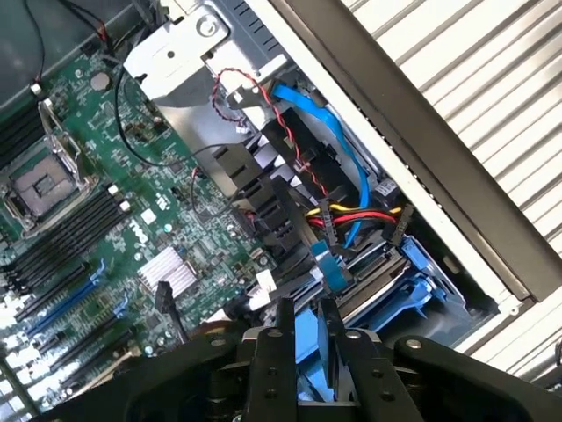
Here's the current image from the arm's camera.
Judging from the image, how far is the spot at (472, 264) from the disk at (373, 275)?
2.2 in
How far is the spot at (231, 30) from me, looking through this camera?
11.0 in
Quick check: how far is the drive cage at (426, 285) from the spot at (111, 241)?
12.0 in
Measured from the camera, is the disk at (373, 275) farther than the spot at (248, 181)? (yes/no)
no
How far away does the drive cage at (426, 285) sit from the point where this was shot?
8.8 in
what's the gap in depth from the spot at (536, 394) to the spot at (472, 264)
4.5 in
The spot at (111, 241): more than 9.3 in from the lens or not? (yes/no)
yes
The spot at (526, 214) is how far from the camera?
14.3 in
